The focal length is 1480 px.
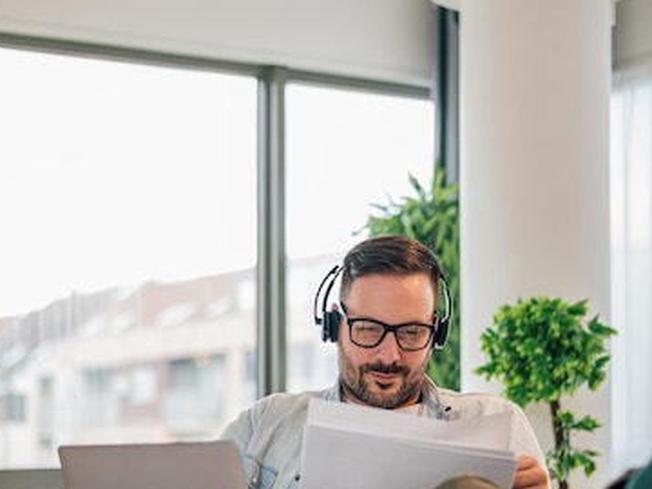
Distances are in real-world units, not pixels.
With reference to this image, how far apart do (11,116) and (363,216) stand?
1.58 metres

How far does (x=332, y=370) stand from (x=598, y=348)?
70.1 inches

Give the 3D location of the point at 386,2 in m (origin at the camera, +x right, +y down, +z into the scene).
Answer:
(0.25, -1.01, 6.18)

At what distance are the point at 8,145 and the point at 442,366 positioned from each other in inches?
72.8

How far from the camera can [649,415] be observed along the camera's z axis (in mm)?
5729

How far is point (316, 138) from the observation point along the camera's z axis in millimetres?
6128

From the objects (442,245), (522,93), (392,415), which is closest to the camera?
(392,415)

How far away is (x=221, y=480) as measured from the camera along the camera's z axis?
2.04 metres

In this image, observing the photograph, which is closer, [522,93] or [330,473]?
[330,473]

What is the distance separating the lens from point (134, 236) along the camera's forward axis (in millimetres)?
5710

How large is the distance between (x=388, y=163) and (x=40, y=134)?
5.09ft

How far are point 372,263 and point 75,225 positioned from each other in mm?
2886

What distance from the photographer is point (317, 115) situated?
6137 mm

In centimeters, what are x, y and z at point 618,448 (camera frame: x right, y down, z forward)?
(116, 81, 588)

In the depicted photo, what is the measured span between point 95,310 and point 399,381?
291 cm

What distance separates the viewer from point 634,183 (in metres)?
5.91

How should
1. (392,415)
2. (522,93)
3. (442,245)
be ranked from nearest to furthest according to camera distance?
(392,415) < (522,93) < (442,245)

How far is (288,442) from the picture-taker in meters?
2.83

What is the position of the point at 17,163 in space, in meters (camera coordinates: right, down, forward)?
(-1.14, -0.30, 5.45)

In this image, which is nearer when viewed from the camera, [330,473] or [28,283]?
[330,473]

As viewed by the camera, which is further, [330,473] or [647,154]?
[647,154]

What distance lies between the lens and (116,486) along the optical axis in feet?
6.91

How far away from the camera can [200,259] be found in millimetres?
5838
